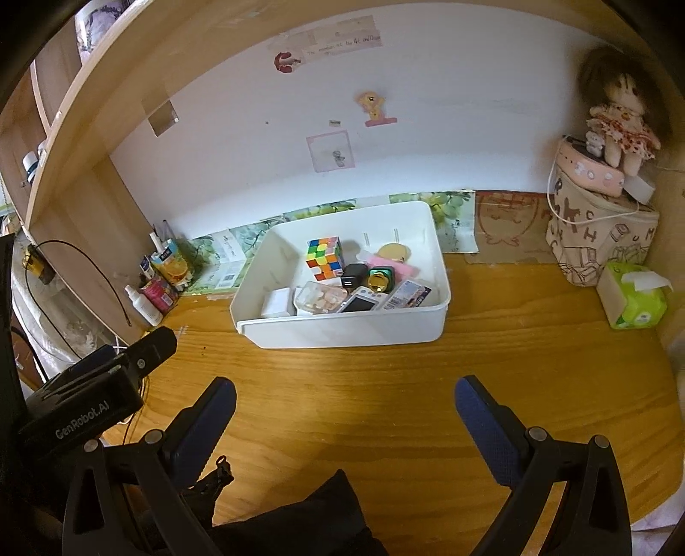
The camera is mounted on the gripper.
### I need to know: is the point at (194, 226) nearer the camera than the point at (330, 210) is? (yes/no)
No

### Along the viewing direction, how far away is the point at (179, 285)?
60.5 centimetres

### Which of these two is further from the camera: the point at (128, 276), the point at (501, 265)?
The point at (128, 276)

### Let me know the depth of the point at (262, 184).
45.9 centimetres

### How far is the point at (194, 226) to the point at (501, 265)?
68.0 centimetres

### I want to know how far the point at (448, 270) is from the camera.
42.9 centimetres

